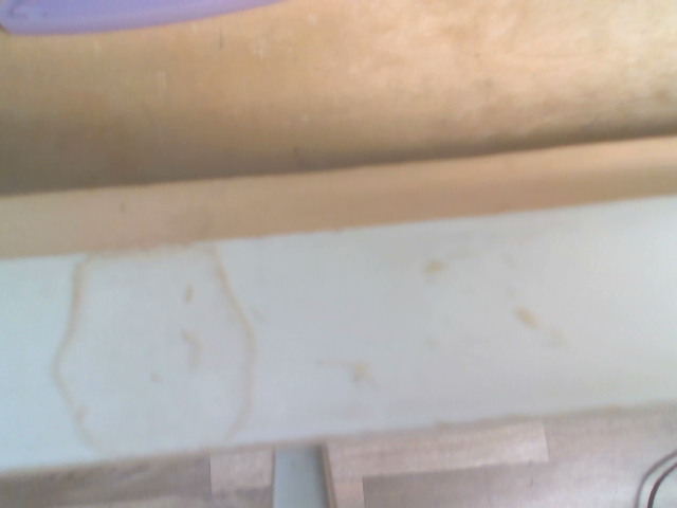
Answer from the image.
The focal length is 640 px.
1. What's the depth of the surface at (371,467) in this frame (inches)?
Roughly 32.5in
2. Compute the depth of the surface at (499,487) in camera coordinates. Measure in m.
Roughly 0.821m
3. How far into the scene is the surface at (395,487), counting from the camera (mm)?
Roughly 820mm
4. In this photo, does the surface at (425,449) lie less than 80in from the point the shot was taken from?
Yes
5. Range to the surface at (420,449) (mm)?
Roughly 832mm
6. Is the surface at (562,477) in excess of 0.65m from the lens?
Yes
